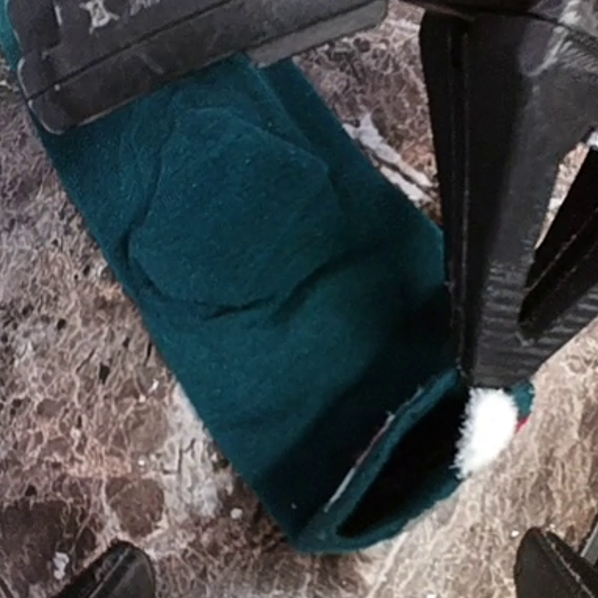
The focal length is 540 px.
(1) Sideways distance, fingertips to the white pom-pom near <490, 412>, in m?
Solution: 0.035 m right
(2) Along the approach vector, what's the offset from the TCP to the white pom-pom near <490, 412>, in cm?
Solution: 3.0 cm
